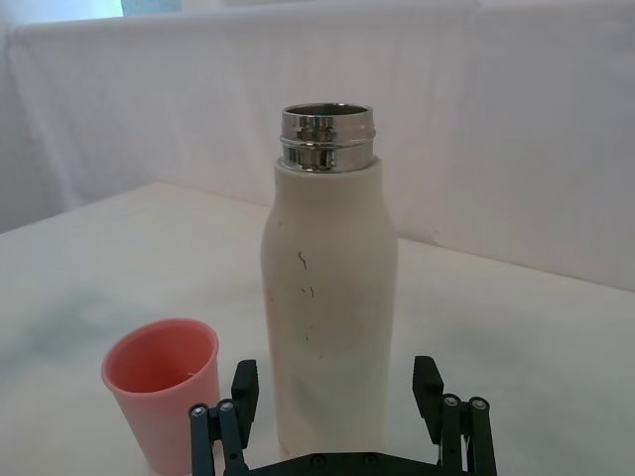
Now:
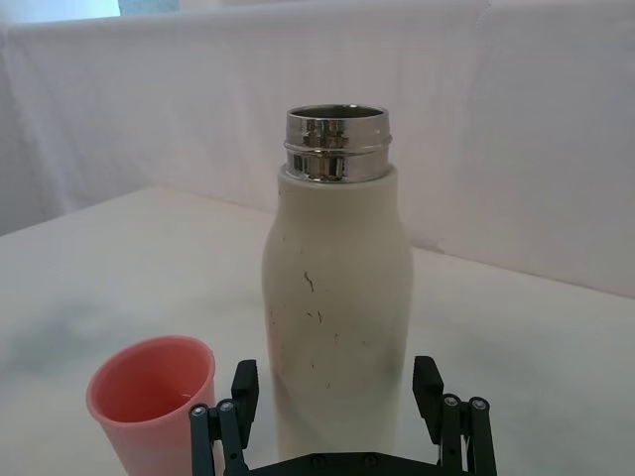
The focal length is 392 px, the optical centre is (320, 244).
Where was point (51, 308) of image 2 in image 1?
[60, 298]
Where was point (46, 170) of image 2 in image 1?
[50, 166]
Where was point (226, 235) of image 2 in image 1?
[227, 229]
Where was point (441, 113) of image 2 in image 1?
[433, 111]
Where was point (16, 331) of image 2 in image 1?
[28, 319]
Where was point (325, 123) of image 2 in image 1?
[316, 120]
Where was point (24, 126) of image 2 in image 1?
[29, 124]
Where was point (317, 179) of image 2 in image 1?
[310, 169]
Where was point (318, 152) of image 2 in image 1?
[310, 145]
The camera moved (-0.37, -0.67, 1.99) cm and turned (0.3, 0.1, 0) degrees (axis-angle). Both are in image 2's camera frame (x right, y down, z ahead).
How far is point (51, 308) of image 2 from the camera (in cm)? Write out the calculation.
Match in image 1: (60, 298)
Lens distortion: small
Corrected for the turn = (60, 298) rotated by (-0.3, -0.1, 0) degrees = (59, 300)
Shift in x = 59 − 51 = 8 px, too small to triangulate
Estimated depth ≈ 43.7 cm
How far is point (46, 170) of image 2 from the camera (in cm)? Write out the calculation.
Match in image 1: (50, 166)
Lens distortion: small
Corrected for the turn = (50, 166) rotated by (-0.3, -0.1, 0) degrees = (49, 168)
Shift in x = 49 − 46 = 3 px, too small to triangulate
Estimated depth ≈ 91.6 cm
